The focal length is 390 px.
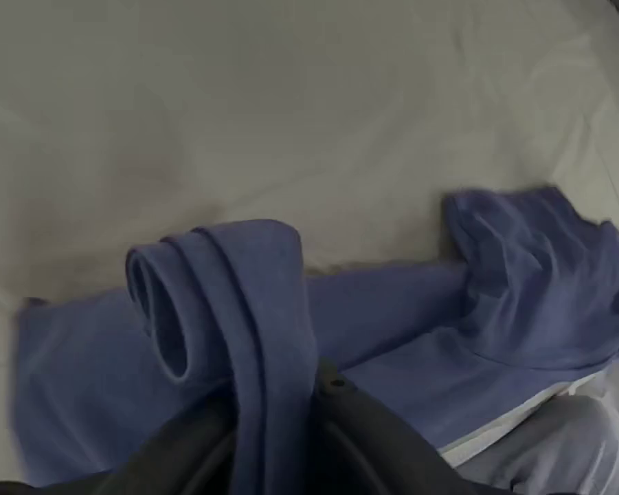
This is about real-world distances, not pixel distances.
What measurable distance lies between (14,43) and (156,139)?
0.147 m

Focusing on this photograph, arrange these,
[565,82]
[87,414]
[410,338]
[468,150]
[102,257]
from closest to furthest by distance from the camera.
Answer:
[87,414], [102,257], [410,338], [468,150], [565,82]

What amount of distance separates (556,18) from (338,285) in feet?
2.116

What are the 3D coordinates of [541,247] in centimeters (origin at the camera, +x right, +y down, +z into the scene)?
(17.3, 0.4, 26.0)

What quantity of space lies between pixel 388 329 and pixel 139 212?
0.515ft

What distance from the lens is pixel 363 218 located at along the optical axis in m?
0.253

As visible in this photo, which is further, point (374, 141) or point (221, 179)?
point (374, 141)

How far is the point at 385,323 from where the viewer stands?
0.732 feet

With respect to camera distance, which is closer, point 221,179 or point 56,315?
point 56,315

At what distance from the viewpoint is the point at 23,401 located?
0.150m

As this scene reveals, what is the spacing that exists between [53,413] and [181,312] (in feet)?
0.415

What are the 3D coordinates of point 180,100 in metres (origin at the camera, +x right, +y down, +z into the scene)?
(-0.085, -0.095, 0.234)

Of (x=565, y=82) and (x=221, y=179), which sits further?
(x=565, y=82)

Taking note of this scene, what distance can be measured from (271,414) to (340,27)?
0.326 meters

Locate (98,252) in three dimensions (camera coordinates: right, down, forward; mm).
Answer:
(-113, 5, 190)

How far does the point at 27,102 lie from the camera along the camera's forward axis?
0.646 ft

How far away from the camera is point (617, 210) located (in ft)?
1.265

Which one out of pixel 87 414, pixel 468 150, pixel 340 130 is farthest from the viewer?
pixel 468 150

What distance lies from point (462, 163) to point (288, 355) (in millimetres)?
266

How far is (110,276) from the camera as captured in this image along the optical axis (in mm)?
188

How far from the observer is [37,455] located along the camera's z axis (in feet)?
0.470

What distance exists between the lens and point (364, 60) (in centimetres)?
30.4

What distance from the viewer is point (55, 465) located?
5.63 inches
